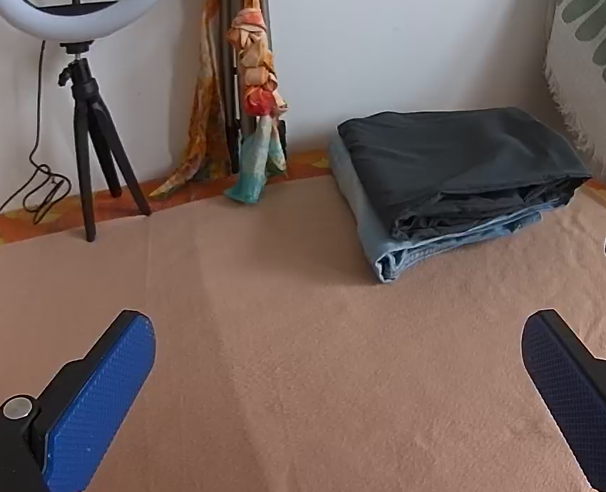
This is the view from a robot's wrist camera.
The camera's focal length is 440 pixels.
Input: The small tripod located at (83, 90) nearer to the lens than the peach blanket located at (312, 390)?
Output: no
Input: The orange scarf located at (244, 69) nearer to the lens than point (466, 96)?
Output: yes
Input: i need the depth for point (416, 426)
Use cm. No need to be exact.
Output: It's roughly 30 centimeters from the lens.
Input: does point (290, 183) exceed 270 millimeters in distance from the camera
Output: yes
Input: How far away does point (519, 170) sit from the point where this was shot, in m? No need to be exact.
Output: Approximately 0.41 meters.
